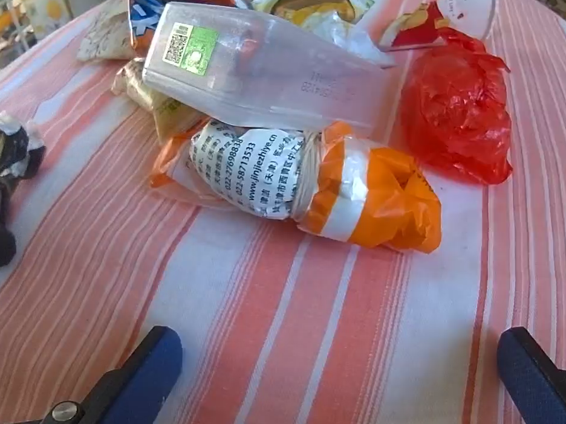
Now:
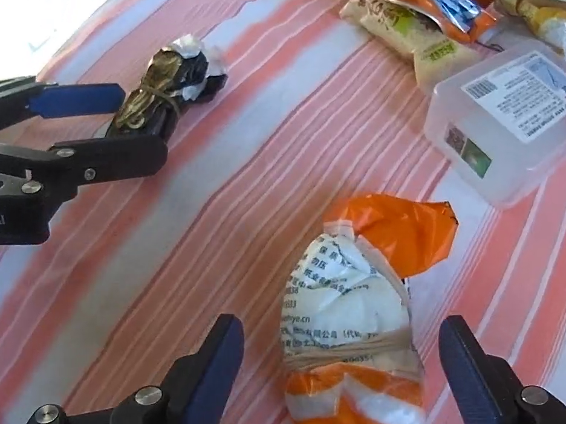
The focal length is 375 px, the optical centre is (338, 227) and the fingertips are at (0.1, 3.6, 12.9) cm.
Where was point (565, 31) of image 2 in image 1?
[332, 23]
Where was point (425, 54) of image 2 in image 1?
[163, 106]
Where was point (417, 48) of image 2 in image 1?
[156, 103]
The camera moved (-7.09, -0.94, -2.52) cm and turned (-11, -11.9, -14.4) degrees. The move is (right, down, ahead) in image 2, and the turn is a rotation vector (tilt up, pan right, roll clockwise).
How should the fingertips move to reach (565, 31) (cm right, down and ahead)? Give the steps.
In image 1: (332, 23)
Lens distortion: too large to triangulate
Depth ≈ 16.1 cm
Right of the camera ≈ 12.8 cm
Down from the camera ≈ -11.0 cm
From the fingertips = (right, down, depth) - fingertips = (12.8, -11.0, 16.1) - (0.1, 3.6, 12.9) = (12.7, -14.6, 3.2) cm
Between the fingers? no
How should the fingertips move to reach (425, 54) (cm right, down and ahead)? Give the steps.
In image 1: (163, 106)
Lens distortion: too large to triangulate
Depth ≈ 17.0 cm
Right of the camera ≈ 4.4 cm
Down from the camera ≈ -8.7 cm
From the fingertips = (right, down, depth) - fingertips = (4.4, -8.7, 17.0) - (0.1, 3.6, 12.9) = (4.3, -12.3, 4.1) cm
Between the fingers? no
